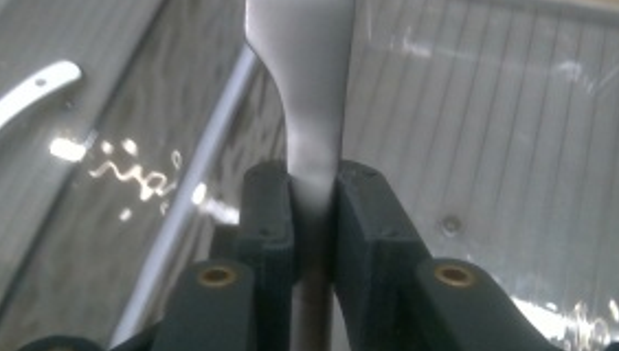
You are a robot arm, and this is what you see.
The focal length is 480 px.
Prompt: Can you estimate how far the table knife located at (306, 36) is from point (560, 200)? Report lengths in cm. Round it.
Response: Roughly 16 centimeters in a straight line.

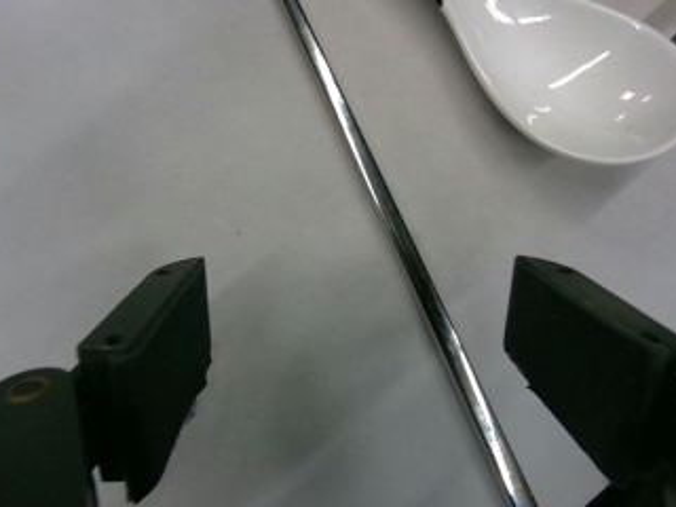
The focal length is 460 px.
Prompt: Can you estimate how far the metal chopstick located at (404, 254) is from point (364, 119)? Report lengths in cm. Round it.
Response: Roughly 4 centimeters in a straight line.

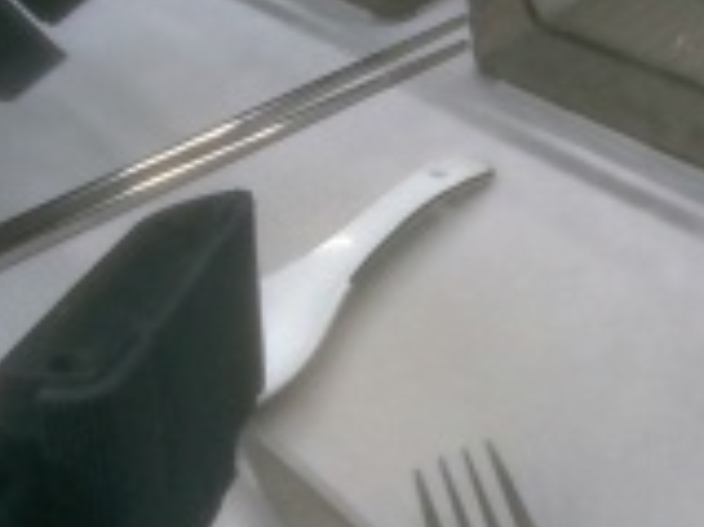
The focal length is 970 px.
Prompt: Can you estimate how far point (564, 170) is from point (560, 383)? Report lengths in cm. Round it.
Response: Roughly 9 centimeters in a straight line.

